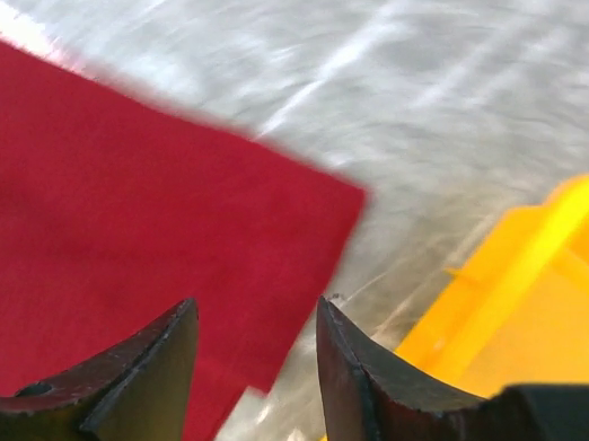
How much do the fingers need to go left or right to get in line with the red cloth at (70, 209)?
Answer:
90 mm left
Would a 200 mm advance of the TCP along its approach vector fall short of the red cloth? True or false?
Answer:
false
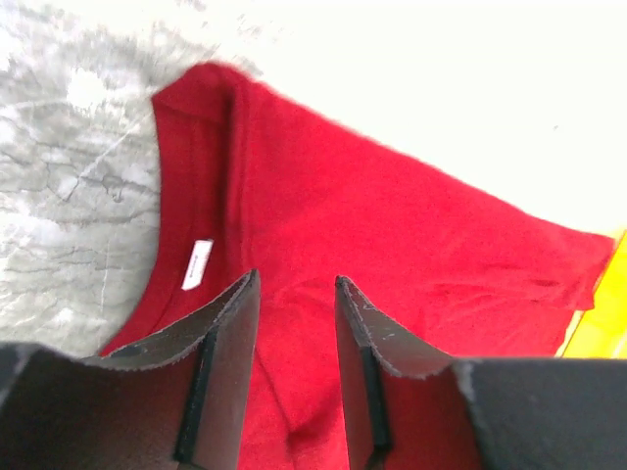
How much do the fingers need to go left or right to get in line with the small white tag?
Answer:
54 mm left
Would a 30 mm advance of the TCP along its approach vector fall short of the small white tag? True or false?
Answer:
true
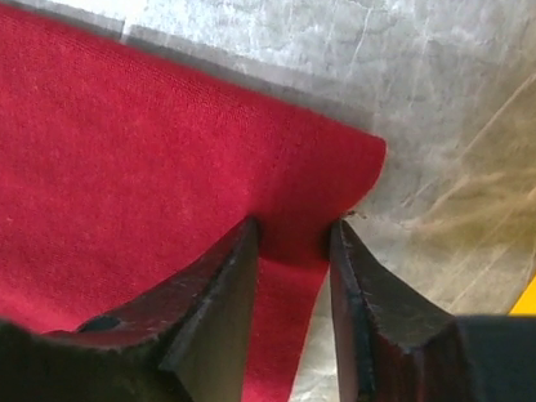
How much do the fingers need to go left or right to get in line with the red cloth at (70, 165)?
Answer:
63 mm left
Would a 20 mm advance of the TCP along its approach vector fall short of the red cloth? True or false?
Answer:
false
